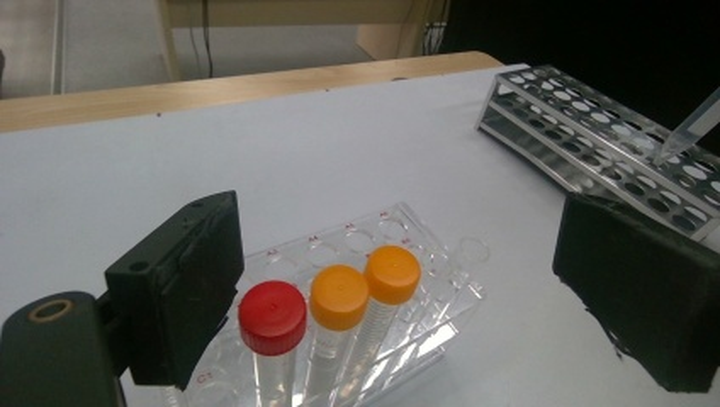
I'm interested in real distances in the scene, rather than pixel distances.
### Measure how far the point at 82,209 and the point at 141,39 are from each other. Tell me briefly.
About 2.12 metres.

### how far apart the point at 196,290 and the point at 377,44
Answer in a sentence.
I'd say 2.23 metres.

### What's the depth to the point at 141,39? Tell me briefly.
About 1.96 metres from the camera.

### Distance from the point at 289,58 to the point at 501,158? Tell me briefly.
Around 1.82 metres.

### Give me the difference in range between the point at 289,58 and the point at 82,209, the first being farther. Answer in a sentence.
The point at 289,58 is 1.71 metres farther back.

